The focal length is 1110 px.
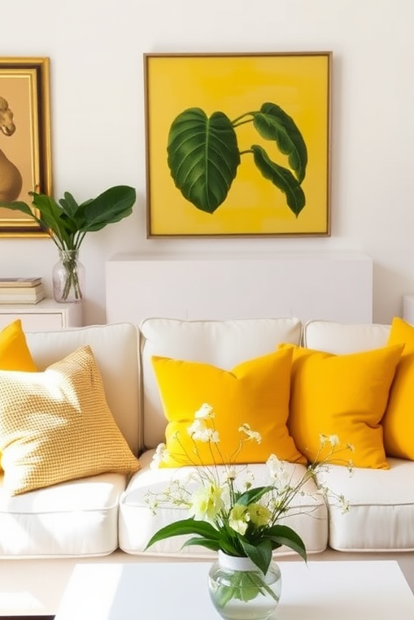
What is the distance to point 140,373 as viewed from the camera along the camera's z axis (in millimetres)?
3735

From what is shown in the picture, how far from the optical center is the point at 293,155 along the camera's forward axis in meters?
5.18

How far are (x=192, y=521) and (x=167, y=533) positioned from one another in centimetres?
7

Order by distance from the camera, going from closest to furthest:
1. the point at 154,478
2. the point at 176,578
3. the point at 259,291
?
the point at 176,578 → the point at 154,478 → the point at 259,291

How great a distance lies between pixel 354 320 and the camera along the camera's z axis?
4.99m

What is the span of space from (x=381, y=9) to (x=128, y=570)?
327 cm

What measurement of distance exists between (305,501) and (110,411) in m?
0.79

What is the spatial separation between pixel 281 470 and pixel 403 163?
3.14 m

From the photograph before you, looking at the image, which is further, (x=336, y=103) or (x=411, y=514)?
(x=336, y=103)

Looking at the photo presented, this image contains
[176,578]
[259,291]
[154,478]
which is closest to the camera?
[176,578]

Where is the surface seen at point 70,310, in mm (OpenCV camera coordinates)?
(-613, 1, 4973)

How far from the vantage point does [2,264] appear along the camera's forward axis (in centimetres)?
531

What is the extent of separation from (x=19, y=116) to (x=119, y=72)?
510 mm

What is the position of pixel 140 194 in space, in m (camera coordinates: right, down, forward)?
(-0.31, -0.54, 5.24)

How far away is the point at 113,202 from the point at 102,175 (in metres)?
0.25

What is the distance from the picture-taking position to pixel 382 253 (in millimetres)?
5302

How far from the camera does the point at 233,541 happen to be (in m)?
2.39

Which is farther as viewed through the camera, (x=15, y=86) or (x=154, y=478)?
(x=15, y=86)

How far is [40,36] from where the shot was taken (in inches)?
203

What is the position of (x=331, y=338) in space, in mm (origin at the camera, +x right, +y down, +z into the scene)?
(423, 97, 3750)

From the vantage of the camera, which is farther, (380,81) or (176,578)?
(380,81)

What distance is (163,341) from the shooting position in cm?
371

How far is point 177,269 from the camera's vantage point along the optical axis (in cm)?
493
